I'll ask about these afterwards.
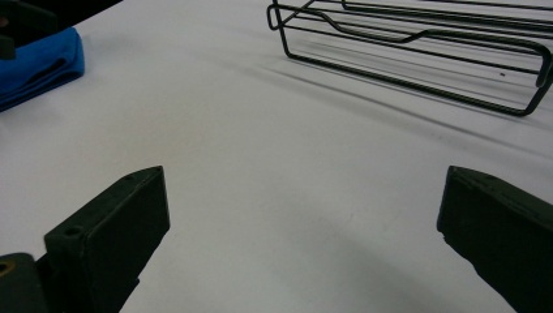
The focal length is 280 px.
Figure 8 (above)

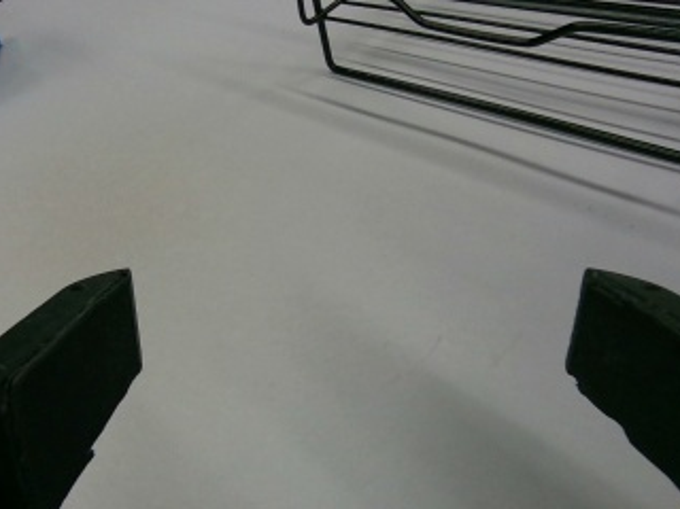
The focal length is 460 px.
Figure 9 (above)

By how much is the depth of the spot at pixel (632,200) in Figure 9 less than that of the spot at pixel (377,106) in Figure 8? 0.031 m
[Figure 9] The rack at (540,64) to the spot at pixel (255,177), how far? approx. 0.158 m
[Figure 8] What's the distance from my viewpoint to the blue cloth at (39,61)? approx. 0.368 m
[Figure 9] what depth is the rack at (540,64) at approx. 0.245 m
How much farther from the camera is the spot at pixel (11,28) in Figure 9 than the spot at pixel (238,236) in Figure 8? 0.257 m
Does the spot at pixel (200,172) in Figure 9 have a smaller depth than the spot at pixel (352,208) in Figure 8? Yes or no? no
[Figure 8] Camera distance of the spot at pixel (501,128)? approx. 0.176 m
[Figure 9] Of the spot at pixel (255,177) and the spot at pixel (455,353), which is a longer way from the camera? the spot at pixel (255,177)
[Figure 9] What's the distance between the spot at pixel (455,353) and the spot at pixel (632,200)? approx. 0.094 m
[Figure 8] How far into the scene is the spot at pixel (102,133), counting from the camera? approx. 0.266 m
